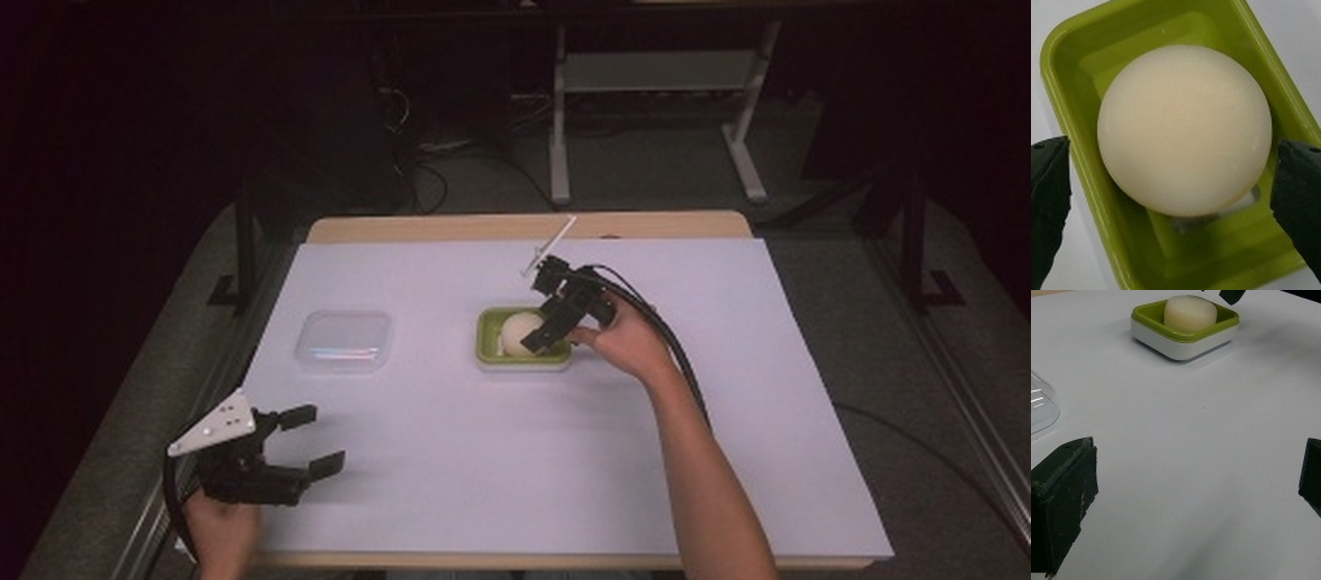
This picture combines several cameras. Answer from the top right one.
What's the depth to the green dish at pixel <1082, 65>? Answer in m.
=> Around 0.155 m.
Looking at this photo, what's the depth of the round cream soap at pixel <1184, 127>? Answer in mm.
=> 120 mm or so.
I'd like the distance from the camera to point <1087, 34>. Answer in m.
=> Roughly 0.146 m from the viewpoint.
